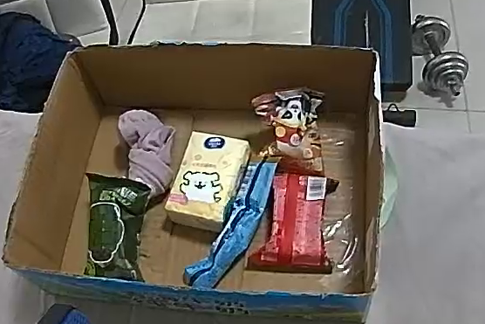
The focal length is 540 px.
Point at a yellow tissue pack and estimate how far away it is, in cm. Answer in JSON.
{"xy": [208, 181], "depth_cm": 53.2}
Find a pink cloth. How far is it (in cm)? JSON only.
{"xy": [146, 144], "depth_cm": 54.9}
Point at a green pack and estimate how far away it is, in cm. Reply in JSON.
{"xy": [113, 224], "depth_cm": 49.6}
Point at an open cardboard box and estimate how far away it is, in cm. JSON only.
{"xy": [52, 131], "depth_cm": 51.8}
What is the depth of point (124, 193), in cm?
51.0
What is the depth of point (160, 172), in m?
0.542
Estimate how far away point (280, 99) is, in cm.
56.6
